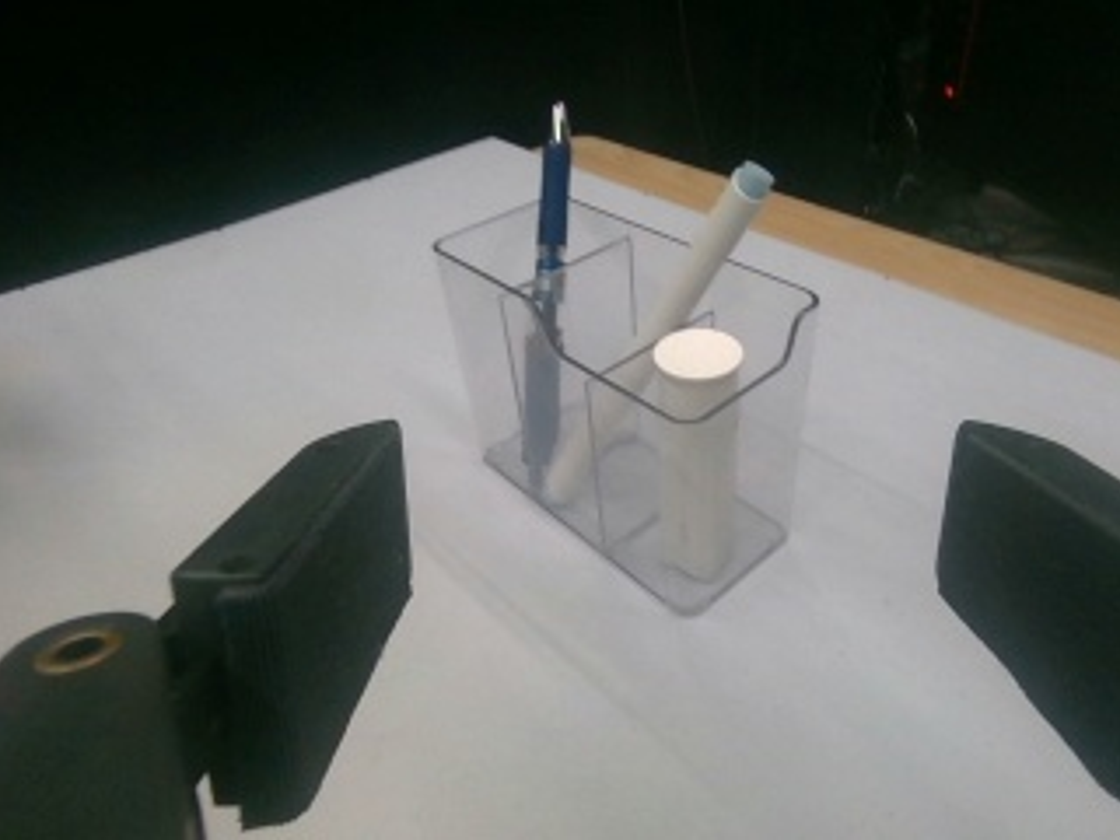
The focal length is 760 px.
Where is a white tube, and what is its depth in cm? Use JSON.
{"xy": [701, 355], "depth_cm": 22.6}
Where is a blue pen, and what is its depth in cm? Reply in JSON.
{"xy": [540, 348], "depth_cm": 24.4}
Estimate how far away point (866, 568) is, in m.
0.269
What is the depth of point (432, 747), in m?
0.228
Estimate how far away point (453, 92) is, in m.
1.052
